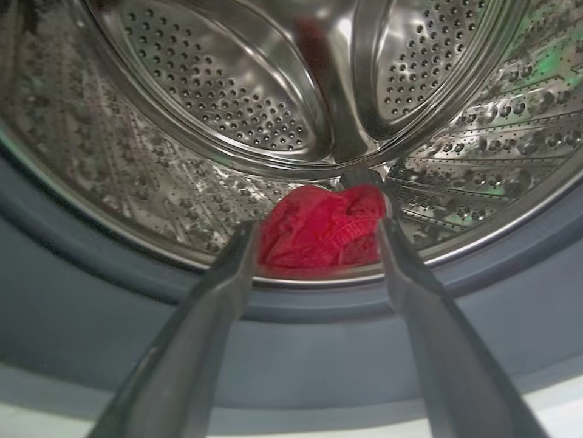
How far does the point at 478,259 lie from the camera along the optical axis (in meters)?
0.19

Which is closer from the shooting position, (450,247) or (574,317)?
(574,317)

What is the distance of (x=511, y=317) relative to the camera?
0.511ft

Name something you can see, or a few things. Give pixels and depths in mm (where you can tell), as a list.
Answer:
- grey door seal (545,292): 151 mm
- bunched red garment (320,233)
- steel drum (211,91)

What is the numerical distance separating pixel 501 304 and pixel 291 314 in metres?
0.13

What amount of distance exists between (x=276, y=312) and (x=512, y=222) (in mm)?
170

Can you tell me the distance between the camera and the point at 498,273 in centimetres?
17.8

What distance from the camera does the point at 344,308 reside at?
20.2 cm

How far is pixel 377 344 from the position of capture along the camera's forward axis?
18.5 cm

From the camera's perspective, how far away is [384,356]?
17.8 centimetres

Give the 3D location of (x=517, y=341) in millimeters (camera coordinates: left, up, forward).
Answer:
(-119, -65, 146)

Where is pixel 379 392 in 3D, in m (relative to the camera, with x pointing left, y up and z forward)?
(-0.048, -0.095, 0.162)

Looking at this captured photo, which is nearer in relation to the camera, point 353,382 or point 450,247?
point 353,382

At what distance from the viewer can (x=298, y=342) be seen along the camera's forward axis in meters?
0.19

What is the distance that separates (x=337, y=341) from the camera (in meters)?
0.19

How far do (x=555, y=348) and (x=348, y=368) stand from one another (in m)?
0.11
